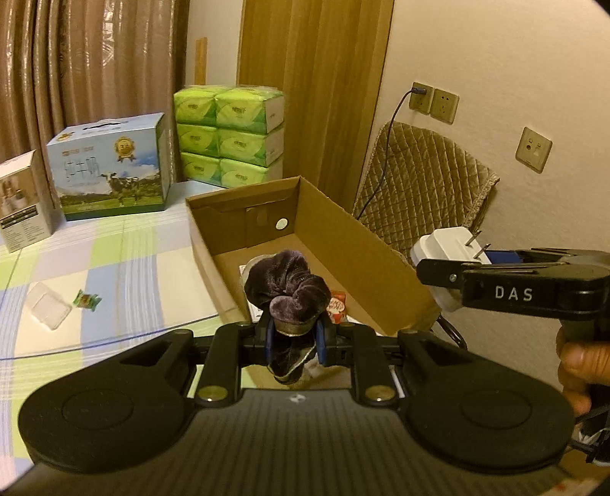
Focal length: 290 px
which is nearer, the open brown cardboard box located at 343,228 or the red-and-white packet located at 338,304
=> The red-and-white packet
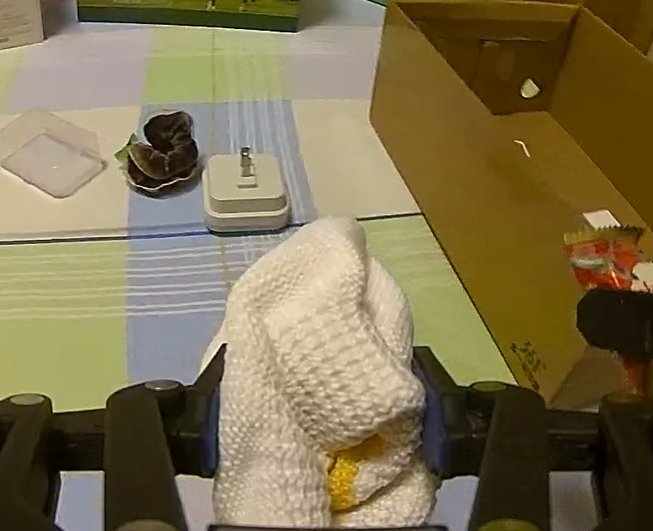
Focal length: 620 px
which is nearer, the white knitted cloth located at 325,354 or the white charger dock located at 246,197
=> The white knitted cloth
